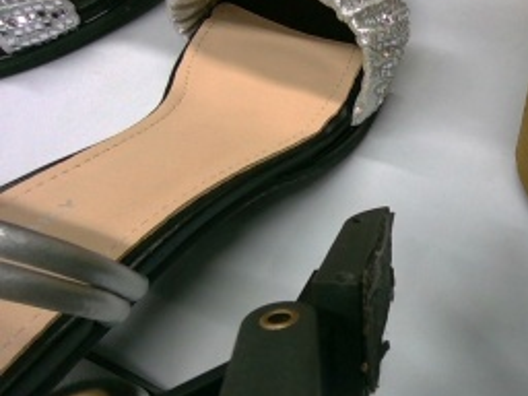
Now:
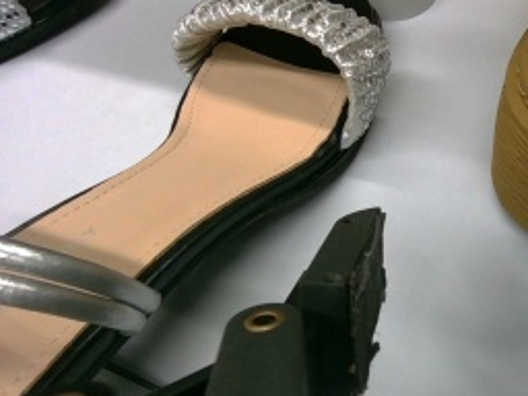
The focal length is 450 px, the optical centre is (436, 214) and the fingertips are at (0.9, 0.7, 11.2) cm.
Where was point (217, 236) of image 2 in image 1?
[213, 215]
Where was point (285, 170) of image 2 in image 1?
[290, 145]
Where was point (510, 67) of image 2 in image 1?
out of view
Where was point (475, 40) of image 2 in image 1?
[498, 15]
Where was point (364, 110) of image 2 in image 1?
[379, 83]
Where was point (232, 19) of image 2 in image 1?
out of view
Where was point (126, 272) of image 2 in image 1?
[108, 254]
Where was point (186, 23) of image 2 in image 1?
out of view
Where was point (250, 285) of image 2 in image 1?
[248, 270]
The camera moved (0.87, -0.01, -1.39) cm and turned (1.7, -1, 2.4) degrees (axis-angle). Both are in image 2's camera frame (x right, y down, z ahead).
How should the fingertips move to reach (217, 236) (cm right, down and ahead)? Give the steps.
Match in image 1: (213, 215)
Lens distortion: small
Without the rotation = (213, 215) rotated by (-1.7, 1, -2.4) degrees = (223, 237)
Disparity in x = 223 - 217 = 6 px, too small to triangulate
Depth ≈ 13.5 cm
Right of the camera = (x - centre x) * depth / focal length = (217 - 436) * 13.5 / 450 = -6.6 cm
Down from the camera = (y - centre y) * depth / focal length = (236 - 214) * 13.5 / 450 = 0.7 cm
Offset = (right, down, depth) - fingertips = (-6.6, 0.7, 13.5) - (0.9, 0.7, 11.2) = (-7.5, 0.0, 2.3) cm
Between the fingers? no
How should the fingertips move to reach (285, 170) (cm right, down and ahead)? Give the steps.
Match in image 1: (290, 145)
Lens distortion: small
Without the rotation = (290, 145) rotated by (-1.7, 1, -2.4) degrees = (297, 165)
Disparity in x = 297 - 285 = 12 px
Pixels from centre = 297 - 436 = -139 px
Depth = (focal length * move right - pixels from centre * move ahead) / disparity = (450 * 0.87 - (-139) * (-1.39)) / 12 = (391.5 - 193.21) / 12 = 198.29 / 12 = 16.5 cm
Right of the camera = (x - centre x) * depth / focal length = (285 - 436) * 16.5 / 450 = -5.5 cm
Down from the camera = (y - centre y) * depth / focal length = (170 - 214) * 16.5 / 450 = -1.6 cm
Offset = (right, down, depth) - fingertips = (-5.5, -1.6, 16.5) - (0.9, 0.7, 11.2) = (-6.4, -2.3, 5.3) cm
Between the fingers? no
